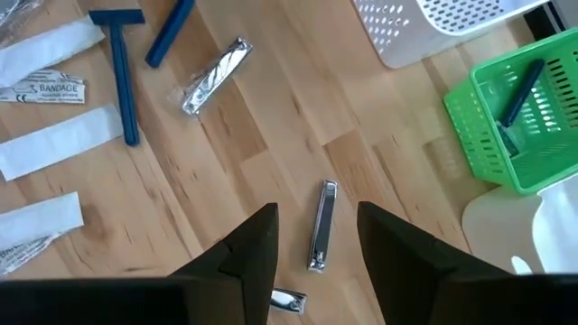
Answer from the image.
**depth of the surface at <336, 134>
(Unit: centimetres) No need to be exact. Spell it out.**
Twenty-seven centimetres

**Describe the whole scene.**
Several small personal care items are spread out on a wooden surface, with packets along the left side and plastic containers on the right. Two dark gripper fingers reach in from the bottom, with a shiny metal item lying between them.

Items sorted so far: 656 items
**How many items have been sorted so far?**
So far, 656 items have been sorted.

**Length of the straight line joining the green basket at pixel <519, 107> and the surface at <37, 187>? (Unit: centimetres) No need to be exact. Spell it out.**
Forty-four centimetres

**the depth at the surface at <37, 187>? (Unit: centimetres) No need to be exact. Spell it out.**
Twenty-two centimetres

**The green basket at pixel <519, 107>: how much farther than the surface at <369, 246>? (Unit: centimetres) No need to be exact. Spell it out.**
Twenty centimetres

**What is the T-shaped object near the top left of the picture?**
A dark blue razor

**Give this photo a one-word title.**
Toiletries

